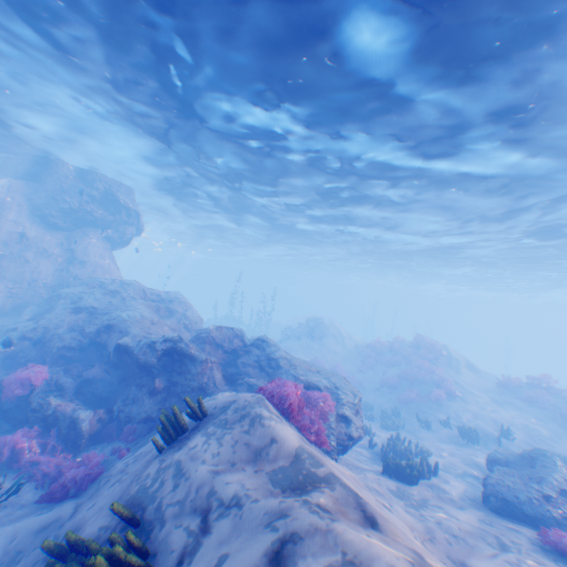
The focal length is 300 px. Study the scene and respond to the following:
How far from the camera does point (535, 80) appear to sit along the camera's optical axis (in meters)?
8.48

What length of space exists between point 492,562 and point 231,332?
10.3 meters

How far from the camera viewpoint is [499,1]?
6.61 metres

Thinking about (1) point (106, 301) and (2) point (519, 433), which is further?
(2) point (519, 433)

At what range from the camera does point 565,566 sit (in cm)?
626

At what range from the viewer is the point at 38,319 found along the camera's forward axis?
1465cm

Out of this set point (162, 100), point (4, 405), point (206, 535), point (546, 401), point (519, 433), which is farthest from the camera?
point (546, 401)

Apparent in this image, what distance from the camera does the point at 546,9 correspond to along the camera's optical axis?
6.65 metres

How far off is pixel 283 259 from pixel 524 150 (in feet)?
129

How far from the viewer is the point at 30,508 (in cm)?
708

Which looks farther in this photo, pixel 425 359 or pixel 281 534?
pixel 425 359

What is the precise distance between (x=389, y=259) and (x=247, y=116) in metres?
28.9

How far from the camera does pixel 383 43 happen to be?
799 centimetres

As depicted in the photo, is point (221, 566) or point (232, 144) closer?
point (221, 566)

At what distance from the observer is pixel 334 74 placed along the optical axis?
928cm

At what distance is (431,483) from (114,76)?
59.1ft

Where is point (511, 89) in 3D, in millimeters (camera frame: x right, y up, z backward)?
(6659, 5668, -8921)

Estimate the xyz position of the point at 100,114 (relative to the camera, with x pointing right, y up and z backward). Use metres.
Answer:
(-8.22, 7.59, -13.46)

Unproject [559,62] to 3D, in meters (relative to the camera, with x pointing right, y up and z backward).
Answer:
(7.08, 5.67, -7.84)

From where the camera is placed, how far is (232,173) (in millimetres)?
17986

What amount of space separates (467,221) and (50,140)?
25.9m

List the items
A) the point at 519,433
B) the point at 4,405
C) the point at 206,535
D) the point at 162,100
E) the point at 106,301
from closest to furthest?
1. the point at 206,535
2. the point at 4,405
3. the point at 162,100
4. the point at 106,301
5. the point at 519,433

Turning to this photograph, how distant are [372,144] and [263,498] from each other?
12.9 meters
